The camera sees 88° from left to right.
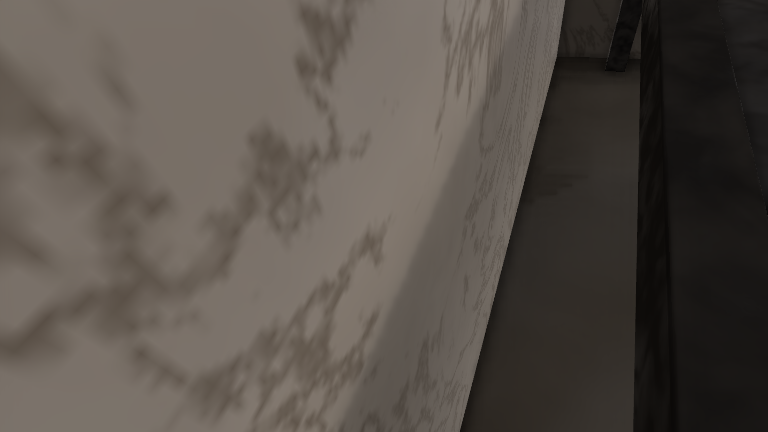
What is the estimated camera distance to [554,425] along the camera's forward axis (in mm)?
829

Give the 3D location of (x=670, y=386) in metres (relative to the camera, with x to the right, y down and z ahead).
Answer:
(0.102, 0.061, 0.143)

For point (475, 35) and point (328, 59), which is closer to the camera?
point (328, 59)

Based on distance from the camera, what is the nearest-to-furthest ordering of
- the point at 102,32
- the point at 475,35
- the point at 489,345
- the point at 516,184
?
1. the point at 102,32
2. the point at 475,35
3. the point at 489,345
4. the point at 516,184

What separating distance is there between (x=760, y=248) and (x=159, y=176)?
0.748ft

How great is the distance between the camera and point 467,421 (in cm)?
86.1

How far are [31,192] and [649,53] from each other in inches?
15.33

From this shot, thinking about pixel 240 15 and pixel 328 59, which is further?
pixel 328 59

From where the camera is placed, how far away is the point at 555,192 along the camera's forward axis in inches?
48.97

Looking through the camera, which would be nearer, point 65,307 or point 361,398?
point 65,307

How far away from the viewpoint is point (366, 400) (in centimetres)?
27.1

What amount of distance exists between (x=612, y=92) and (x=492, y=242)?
3.668ft

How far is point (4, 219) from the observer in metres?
0.073

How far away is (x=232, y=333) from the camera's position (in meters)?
0.135

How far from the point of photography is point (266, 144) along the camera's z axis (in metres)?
0.134

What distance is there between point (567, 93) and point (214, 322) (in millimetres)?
1712

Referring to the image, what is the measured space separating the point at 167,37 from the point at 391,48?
0.134 meters

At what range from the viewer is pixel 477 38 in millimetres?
375

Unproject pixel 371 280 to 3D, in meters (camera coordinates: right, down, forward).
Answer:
(-0.007, 0.039, 0.241)

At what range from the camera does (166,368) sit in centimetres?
11.2

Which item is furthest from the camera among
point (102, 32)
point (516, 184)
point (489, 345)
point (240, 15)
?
point (516, 184)

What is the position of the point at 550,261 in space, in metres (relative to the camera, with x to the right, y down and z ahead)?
(0.450, 0.123, 1.086)

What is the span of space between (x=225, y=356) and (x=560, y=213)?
3.939 feet
